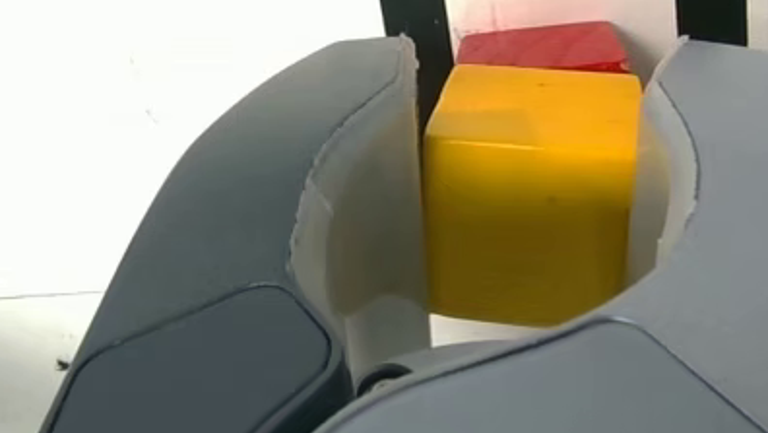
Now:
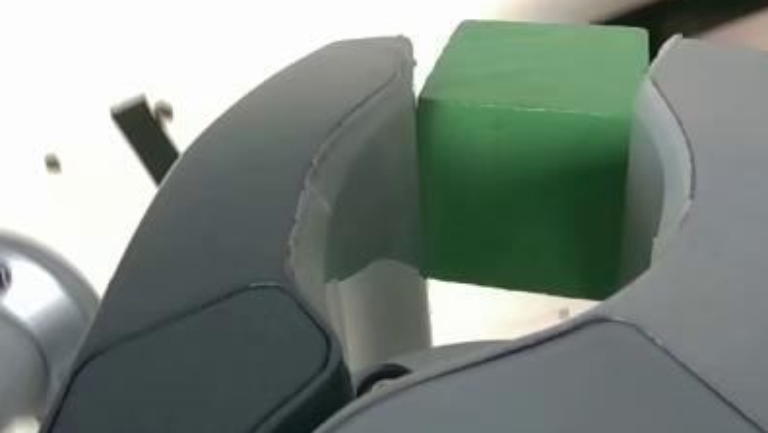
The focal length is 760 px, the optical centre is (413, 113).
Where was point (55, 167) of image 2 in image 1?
out of view
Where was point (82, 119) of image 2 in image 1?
out of view
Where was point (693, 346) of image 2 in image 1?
on the gripper
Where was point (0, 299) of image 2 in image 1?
out of view
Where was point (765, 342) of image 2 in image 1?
on the gripper
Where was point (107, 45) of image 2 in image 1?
out of view
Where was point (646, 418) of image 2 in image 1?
on the gripper
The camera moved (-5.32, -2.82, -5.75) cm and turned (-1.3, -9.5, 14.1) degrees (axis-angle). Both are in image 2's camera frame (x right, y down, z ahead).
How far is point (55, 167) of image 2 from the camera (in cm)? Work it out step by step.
Same point in image 1: out of view, so can't triangulate
Depth ≈ 32.9 cm
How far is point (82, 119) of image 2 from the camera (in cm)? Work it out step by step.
Same point in image 1: out of view, so can't triangulate
Depth ≈ 31.6 cm
